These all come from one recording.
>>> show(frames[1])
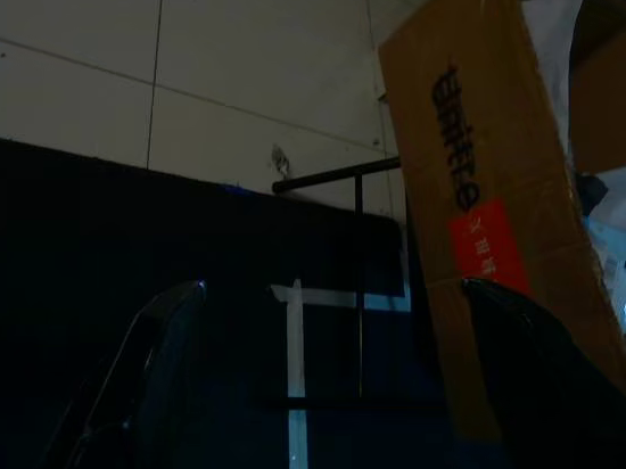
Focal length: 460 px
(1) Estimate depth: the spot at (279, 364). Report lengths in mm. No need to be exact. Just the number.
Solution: 825
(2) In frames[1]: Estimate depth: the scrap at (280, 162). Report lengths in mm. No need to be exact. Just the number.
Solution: 967
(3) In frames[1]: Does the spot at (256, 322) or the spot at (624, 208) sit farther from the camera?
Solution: spot at (256, 322)
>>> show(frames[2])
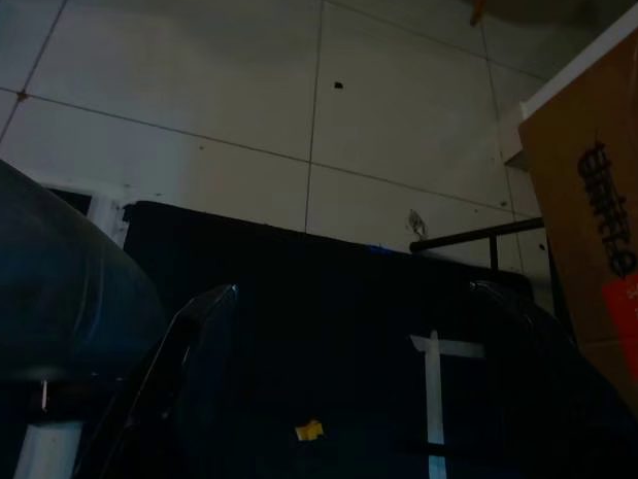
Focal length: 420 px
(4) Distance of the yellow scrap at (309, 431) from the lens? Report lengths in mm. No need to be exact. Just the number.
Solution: 726
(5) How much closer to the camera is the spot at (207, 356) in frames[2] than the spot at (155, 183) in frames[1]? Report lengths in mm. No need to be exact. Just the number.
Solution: 730
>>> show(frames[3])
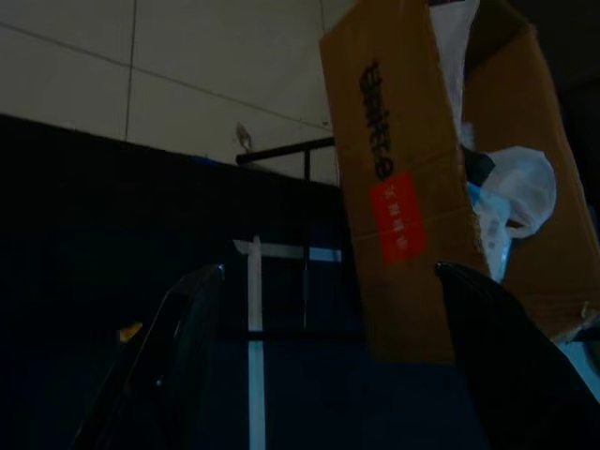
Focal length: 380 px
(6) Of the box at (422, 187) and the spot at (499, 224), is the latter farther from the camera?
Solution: Yes.
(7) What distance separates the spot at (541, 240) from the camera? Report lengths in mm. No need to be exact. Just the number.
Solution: 591
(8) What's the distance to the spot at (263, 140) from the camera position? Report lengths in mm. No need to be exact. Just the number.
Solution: 986
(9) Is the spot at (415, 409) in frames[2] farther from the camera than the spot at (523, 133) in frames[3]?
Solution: Yes.
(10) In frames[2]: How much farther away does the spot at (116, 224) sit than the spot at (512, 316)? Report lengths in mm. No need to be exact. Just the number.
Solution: 685
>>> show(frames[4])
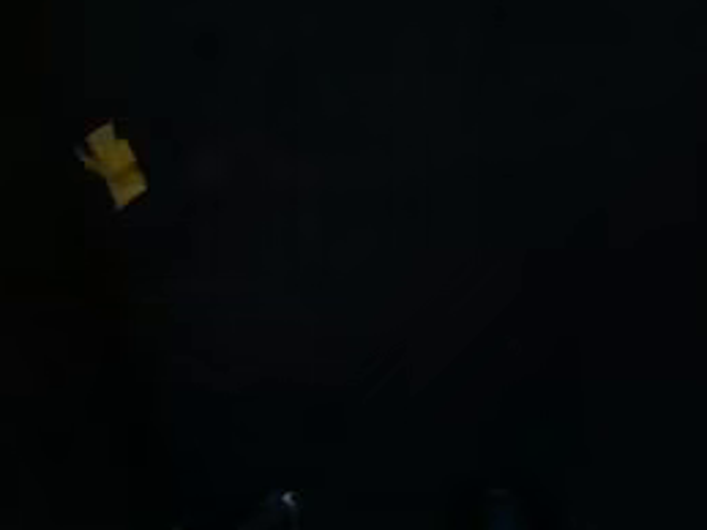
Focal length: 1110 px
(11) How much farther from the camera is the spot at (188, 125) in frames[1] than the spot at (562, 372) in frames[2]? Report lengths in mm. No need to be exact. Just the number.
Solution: 808
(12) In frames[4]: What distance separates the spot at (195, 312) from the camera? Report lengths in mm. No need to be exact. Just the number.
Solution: 671
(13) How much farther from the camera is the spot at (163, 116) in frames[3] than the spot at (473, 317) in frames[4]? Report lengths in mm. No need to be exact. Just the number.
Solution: 206
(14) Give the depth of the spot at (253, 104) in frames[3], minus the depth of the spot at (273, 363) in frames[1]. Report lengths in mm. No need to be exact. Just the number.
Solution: 170
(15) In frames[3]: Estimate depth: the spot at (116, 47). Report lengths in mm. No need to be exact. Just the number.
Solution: 828
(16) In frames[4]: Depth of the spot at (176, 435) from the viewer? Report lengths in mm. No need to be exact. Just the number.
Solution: 665
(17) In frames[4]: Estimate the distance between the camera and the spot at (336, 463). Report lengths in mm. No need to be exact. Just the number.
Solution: 649
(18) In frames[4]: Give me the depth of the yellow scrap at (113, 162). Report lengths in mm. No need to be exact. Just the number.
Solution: 687
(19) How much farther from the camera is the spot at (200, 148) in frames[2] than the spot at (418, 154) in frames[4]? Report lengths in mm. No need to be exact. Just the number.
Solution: 221
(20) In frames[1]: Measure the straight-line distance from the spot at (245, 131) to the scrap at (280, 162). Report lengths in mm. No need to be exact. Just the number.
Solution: 97
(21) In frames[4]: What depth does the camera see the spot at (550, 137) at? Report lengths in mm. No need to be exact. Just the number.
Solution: 651
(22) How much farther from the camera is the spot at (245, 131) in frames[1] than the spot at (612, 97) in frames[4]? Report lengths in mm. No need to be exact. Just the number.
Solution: 295
